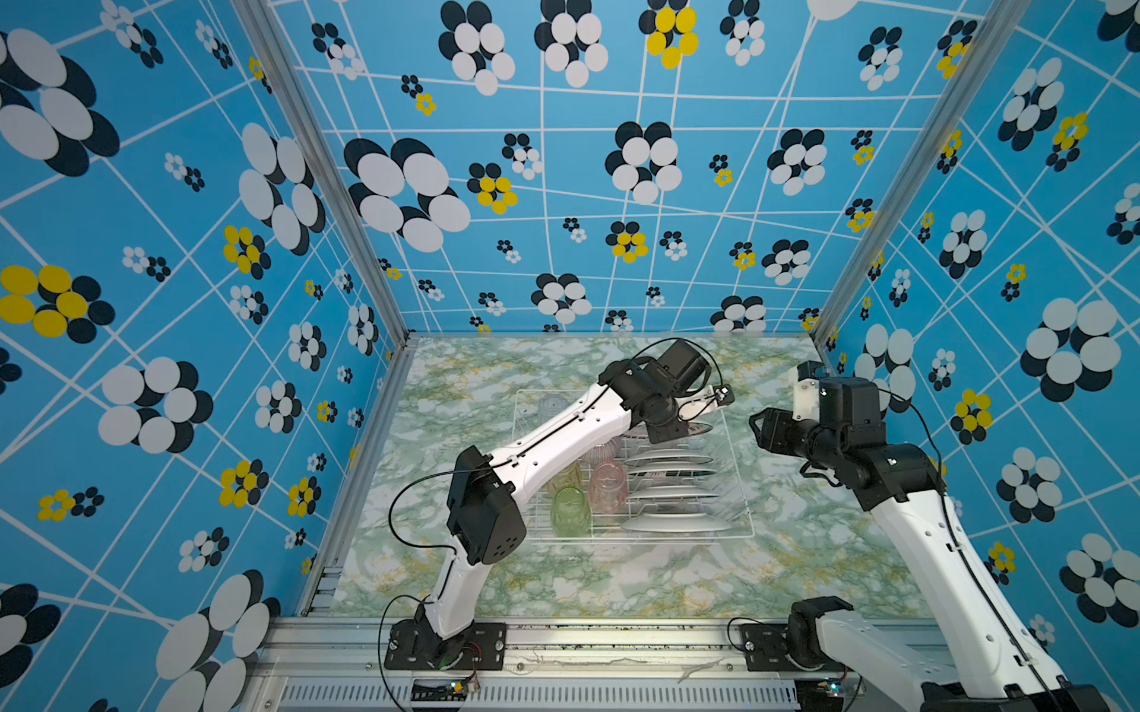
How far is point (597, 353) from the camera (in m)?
1.186
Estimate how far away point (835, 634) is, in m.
0.609
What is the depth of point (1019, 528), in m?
0.704
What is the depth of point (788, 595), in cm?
80.4
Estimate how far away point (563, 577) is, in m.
0.827
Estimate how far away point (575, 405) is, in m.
0.546
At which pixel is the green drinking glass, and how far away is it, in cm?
(569, 520), 79.5 cm
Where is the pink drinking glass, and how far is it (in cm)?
(603, 490), 82.2 cm
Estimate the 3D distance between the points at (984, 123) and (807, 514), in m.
0.768
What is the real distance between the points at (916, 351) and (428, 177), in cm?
108.9
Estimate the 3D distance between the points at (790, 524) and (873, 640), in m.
0.337
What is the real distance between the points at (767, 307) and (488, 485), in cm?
95.0
